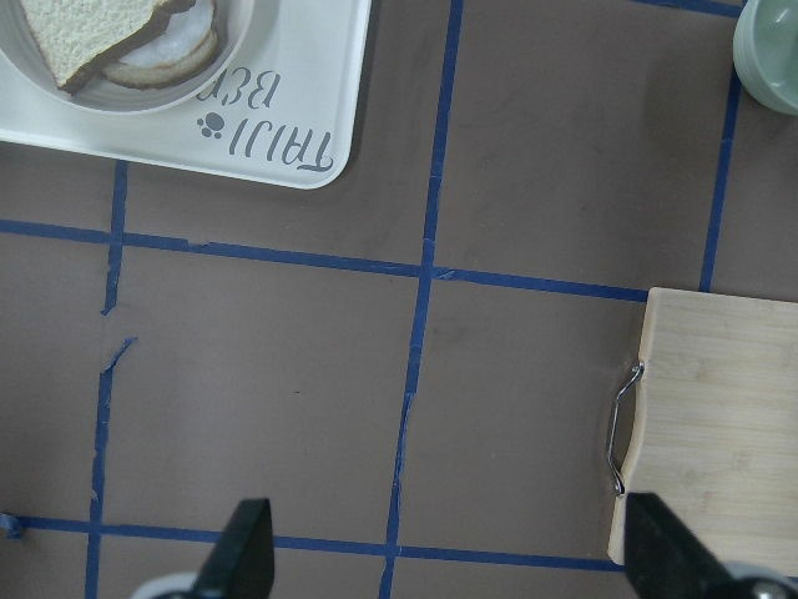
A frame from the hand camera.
the bread @ (81, 36) alignment move from the gripper's centerline (m) ... left: 0.238, up: 0.214
tool tip to the bread @ (81, 36) along axis (m) ... 0.270
